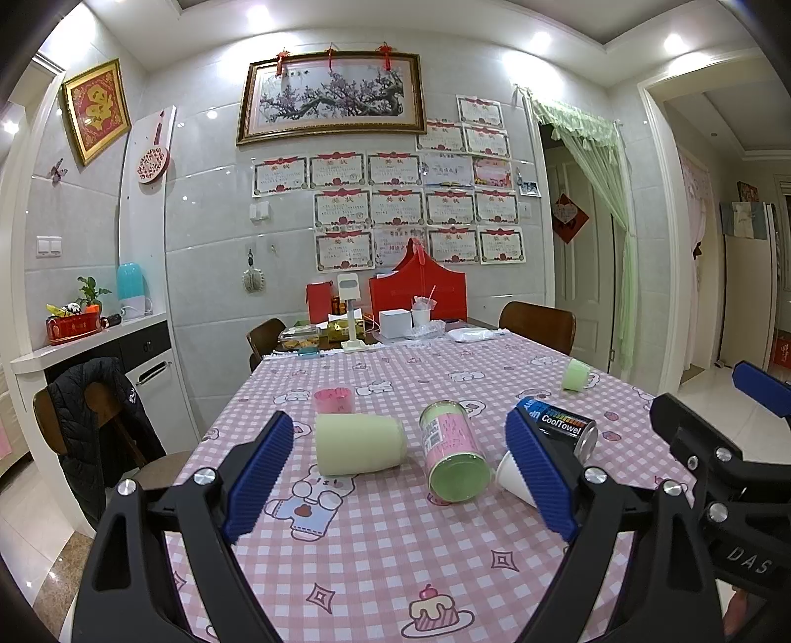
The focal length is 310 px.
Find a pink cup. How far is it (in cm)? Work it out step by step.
Pixel: (335, 399)
Edge pixels: (313, 400), (352, 400)
Size in the image = 352 - 313 = 39 px
Physical size ≈ 5.8 cm
Depth = focal length · physical size / size in the image = 310 · 5.8 / 39 = 46.1 cm
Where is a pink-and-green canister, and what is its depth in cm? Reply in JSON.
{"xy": [453, 453], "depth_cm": 28.4}
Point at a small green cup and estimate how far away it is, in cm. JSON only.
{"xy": [576, 375], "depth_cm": 50.5}
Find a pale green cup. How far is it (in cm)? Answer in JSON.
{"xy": [359, 444], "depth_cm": 33.1}
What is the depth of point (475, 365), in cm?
73.9
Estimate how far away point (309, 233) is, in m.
1.351
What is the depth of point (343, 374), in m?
0.734
